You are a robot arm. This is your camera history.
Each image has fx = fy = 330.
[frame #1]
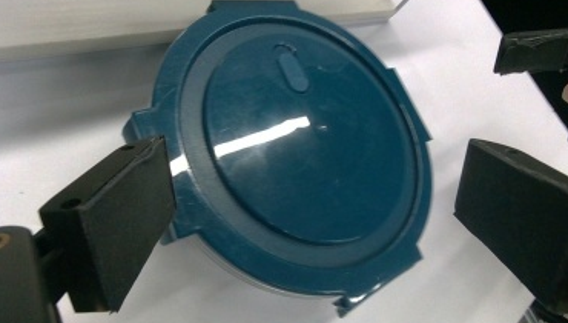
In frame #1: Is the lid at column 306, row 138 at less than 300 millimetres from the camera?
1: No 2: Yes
2

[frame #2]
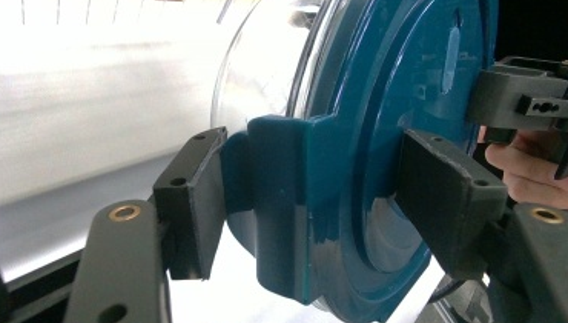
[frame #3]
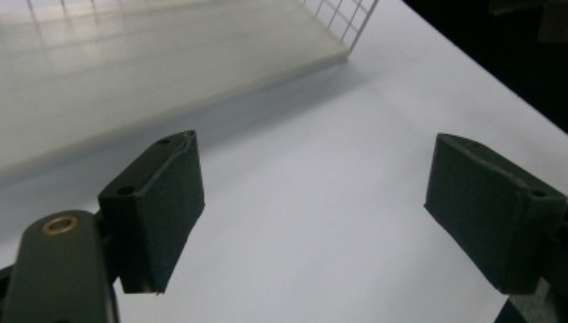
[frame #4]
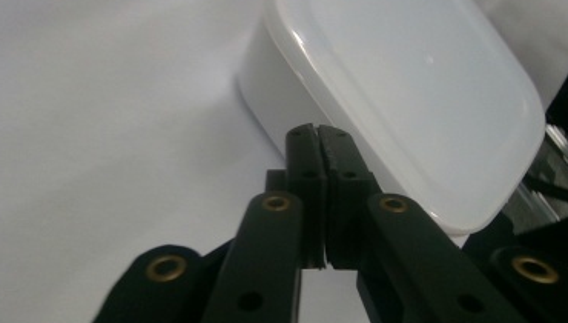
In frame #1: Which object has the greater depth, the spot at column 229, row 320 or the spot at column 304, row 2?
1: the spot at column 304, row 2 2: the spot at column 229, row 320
1

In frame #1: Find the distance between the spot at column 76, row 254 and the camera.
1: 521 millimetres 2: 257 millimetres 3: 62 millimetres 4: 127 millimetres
3

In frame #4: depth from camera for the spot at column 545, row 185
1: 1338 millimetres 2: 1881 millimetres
1

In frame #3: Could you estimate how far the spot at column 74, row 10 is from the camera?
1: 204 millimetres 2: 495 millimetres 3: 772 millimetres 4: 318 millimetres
4

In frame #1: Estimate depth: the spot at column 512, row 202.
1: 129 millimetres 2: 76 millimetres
2

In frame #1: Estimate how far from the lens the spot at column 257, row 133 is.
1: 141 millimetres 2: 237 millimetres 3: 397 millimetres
1

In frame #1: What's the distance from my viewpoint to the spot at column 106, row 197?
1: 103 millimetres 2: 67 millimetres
2

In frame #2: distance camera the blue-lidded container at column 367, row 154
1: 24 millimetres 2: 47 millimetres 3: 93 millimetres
3

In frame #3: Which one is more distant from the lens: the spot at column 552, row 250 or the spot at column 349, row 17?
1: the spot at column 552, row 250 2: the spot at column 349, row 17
2

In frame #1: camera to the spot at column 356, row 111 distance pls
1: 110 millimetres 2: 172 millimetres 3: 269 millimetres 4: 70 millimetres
2

